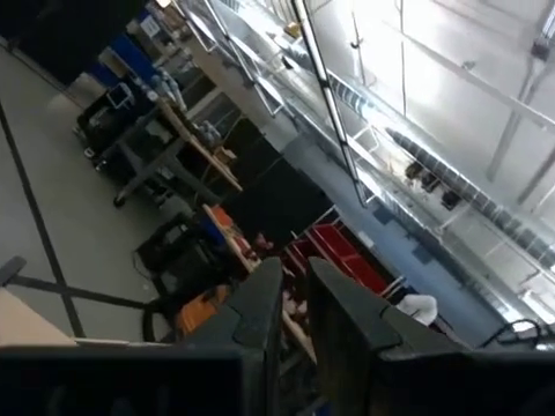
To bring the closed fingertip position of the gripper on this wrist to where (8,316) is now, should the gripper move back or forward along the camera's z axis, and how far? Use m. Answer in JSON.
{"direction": "forward", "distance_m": 0.207}

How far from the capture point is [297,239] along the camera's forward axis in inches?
193.69

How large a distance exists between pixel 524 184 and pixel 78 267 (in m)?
4.123

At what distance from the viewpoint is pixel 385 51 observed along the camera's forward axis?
4372 millimetres

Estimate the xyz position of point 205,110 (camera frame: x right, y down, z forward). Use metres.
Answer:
(-0.992, -1.337, 5.100)

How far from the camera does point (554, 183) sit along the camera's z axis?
3510mm

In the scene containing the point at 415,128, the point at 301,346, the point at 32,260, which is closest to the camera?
the point at 32,260

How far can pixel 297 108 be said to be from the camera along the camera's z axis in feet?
18.686

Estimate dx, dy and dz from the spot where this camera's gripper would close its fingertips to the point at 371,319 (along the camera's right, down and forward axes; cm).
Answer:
(1.1, 0.0, -4.1)

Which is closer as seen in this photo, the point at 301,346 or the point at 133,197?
the point at 301,346

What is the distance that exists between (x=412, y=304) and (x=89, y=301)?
2.195 m

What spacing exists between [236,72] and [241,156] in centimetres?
140.7

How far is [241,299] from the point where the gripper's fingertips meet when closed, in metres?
0.036

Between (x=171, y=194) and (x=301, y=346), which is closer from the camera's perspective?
(x=301, y=346)

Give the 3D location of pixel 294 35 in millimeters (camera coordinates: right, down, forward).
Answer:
(234, -2447, 5312)

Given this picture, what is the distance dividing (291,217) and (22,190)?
3218 millimetres

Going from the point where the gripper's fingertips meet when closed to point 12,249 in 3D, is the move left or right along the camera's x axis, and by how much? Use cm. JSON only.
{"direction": "left", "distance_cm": 152.1}

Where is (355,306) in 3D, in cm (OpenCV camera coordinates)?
(1.5, 1.9, 7.3)

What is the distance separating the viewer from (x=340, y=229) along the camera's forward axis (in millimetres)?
5154

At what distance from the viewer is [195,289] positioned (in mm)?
3252

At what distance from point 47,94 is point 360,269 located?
450.8cm

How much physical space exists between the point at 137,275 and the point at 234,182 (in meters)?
2.015

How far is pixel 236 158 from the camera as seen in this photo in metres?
5.248

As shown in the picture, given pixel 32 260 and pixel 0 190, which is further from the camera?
pixel 0 190

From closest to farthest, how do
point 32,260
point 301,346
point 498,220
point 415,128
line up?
point 32,260
point 301,346
point 498,220
point 415,128

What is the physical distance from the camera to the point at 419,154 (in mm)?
4728

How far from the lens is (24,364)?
0.109 feet
